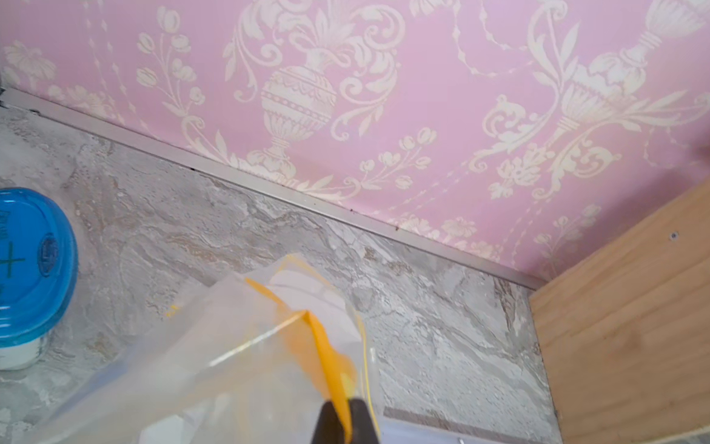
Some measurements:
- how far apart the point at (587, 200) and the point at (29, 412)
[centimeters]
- Estimated: 61.2 centimeters.
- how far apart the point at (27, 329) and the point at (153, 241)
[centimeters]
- Estimated: 17.2 centimeters.
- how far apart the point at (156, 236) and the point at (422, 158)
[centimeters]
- Estimated: 30.8 centimeters.
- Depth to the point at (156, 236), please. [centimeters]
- 40.6 centimeters or so.
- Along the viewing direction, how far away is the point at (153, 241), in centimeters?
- Looks like 40.3 centimeters.
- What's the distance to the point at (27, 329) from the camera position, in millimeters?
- It's about 236 millimeters away.
